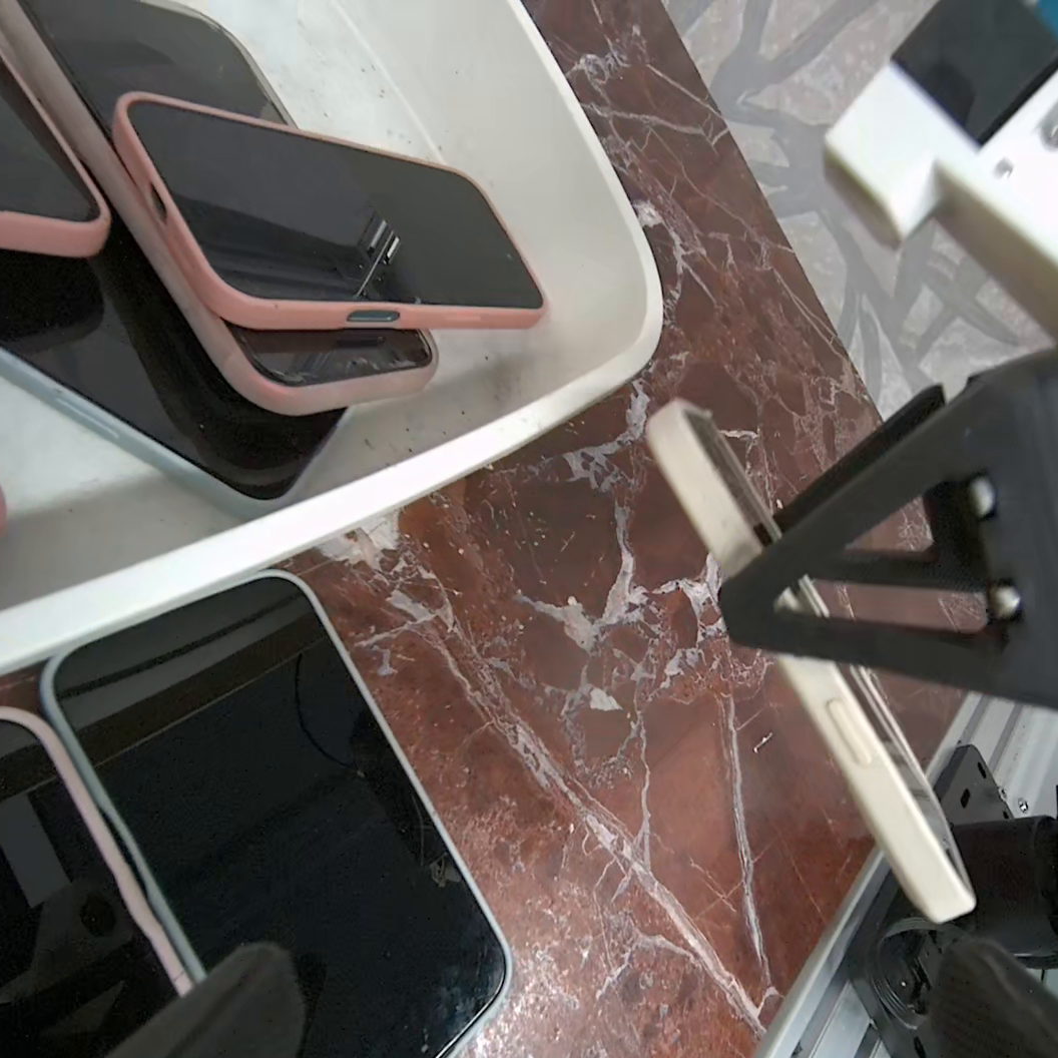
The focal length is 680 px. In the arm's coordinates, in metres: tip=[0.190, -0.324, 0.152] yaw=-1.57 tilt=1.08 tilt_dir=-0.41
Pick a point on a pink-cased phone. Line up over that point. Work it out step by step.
Pink-cased phone: at (252, 311)
Going straight down, the gripper lands at: (329, 972)
Gap right in the image ≈ -0.066 m
Gap up in the image ≈ 0.162 m
Image right, in the arm's axes = (cos(yaw), sin(yaw)) = (cos(-1.57), sin(-1.57)) = (0.001, -1.000)
Image up, in the arm's axes = (-sin(yaw), cos(yaw)) = (1.000, 0.001)
Move = gap right * image right + gap up * image up = -0.066 * (0.001, -1.000) + 0.162 * (1.000, 0.001) = (0.162, 0.066) m
New position = tip + move = (0.190, -0.324) + (0.162, 0.066) = (0.352, -0.258) m
Distance to move = sqrt(0.162^2 + 0.066^2) = 0.175 m
Lined up already (within 0.02 m)? 0.175 >= 0.02, so no
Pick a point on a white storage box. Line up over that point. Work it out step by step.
White storage box: at (420, 77)
Going straight down, the gripper lands at: (329, 972)
Gap right in the image ≈ -0.033 m (measured parallel to the ground, though from here the point appears right of the landing spot)
Gap up in the image ≈ 0.337 m
Image right, in the arm's axes = (cos(yaw), sin(yaw)) = (cos(-1.57), sin(-1.57)) = (0.001, -1.000)
Image up, in the arm's axes = (-sin(yaw), cos(yaw)) = (1.000, 0.001)
Move = gap right * image right + gap up * image up = -0.033 * (0.001, -1.000) + 0.337 * (1.000, 0.001) = (0.337, 0.033) m
New position = tip + move = (0.190, -0.324) + (0.337, 0.033) = (0.527, -0.291) m
Distance to move = sqrt(0.337^2 + 0.033^2) = 0.339 m
Lined up already (within 0.02 m)? 0.339 >= 0.02, so no
